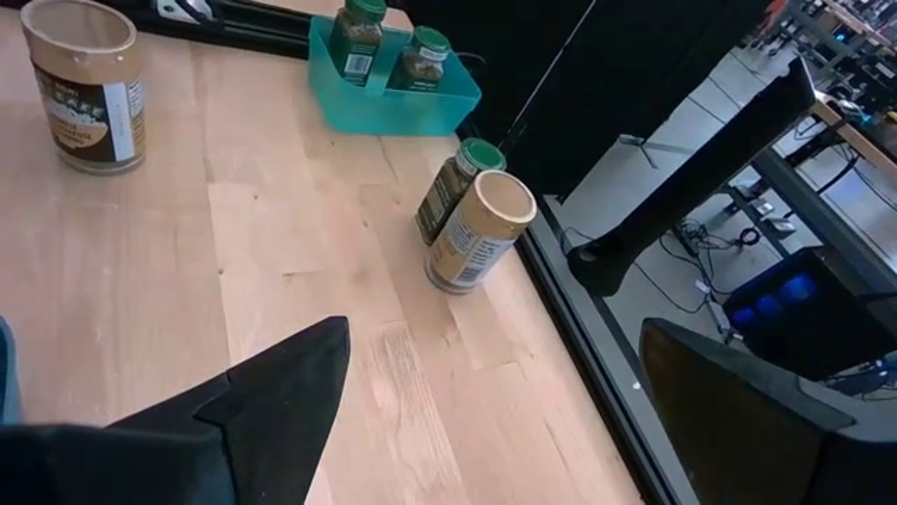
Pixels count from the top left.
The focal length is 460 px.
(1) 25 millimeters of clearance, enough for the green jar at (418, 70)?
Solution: No
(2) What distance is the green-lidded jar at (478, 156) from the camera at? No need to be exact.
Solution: 400 millimeters
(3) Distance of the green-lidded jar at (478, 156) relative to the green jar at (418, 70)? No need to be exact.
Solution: 167 millimeters
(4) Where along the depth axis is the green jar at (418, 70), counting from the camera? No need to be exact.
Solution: 502 millimeters
